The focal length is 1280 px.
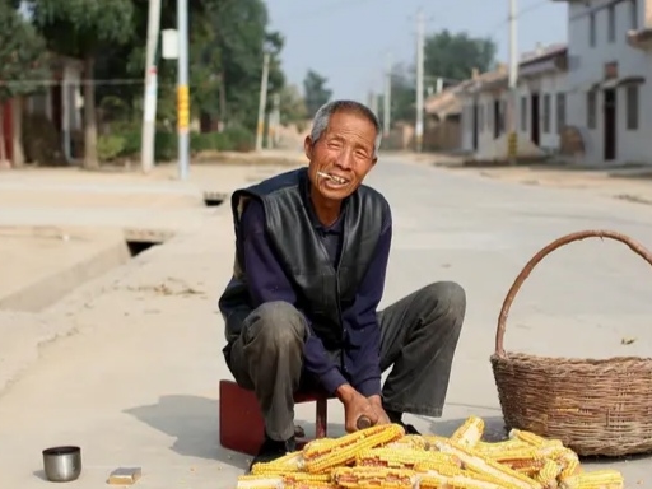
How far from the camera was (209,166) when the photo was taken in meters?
44.3

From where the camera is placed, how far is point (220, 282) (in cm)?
1141

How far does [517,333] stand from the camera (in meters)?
8.23

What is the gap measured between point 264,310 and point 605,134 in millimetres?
41223

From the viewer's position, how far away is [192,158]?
51244mm

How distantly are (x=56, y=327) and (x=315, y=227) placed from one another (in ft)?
16.5

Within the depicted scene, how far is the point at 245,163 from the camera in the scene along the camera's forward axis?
4643cm

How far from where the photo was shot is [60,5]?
3687 centimetres

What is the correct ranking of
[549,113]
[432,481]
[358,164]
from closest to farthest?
1. [432,481]
2. [358,164]
3. [549,113]

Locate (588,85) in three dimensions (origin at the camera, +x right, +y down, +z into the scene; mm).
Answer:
(9390, -5662, 45642)

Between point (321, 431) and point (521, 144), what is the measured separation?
44.8 m

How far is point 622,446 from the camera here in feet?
15.5

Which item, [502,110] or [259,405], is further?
[502,110]

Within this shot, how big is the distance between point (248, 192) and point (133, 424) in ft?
5.64

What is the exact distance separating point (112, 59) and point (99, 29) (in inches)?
260

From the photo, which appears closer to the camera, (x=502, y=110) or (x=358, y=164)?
(x=358, y=164)

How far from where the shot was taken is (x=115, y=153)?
43.0 metres

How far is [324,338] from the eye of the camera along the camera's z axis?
477 centimetres

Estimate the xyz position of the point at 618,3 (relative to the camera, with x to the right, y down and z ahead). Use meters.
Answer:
(9.99, -8.25, 43.70)

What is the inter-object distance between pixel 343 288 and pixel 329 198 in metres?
0.34

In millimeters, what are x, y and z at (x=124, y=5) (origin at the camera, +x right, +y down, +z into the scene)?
(-5879, -6955, 37439)

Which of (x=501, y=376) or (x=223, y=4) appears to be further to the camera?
(x=223, y=4)

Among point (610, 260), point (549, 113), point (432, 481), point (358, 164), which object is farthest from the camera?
point (549, 113)
